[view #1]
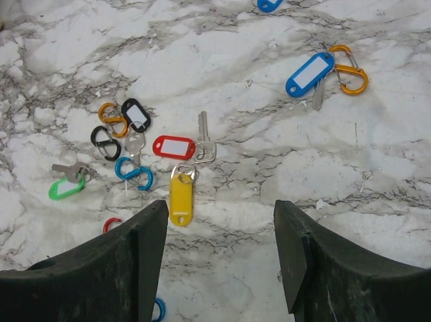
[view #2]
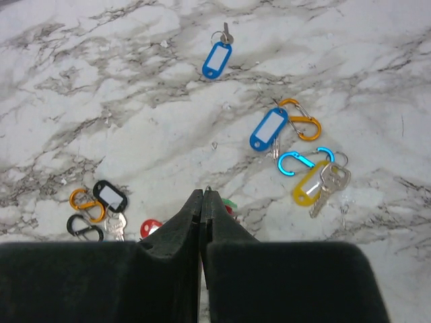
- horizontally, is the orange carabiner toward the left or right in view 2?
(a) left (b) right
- b
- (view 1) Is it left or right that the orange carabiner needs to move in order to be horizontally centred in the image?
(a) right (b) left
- a
